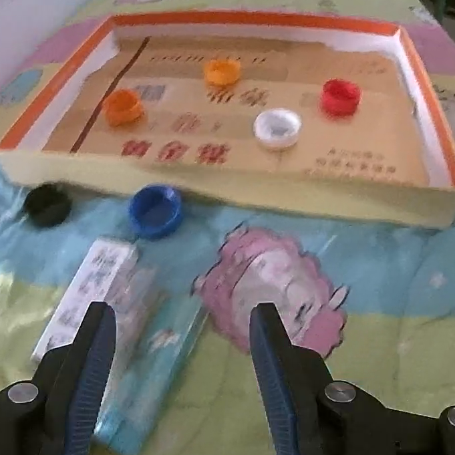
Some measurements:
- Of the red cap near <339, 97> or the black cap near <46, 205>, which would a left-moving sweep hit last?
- The black cap
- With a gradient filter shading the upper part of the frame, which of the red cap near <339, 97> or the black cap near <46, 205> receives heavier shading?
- The red cap
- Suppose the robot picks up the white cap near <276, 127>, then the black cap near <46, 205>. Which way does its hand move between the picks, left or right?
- Left
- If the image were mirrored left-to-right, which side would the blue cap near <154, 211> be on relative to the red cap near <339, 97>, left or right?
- Right
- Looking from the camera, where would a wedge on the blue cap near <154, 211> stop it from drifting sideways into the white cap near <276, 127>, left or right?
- Right
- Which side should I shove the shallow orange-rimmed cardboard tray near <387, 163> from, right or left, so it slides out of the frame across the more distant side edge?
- Right
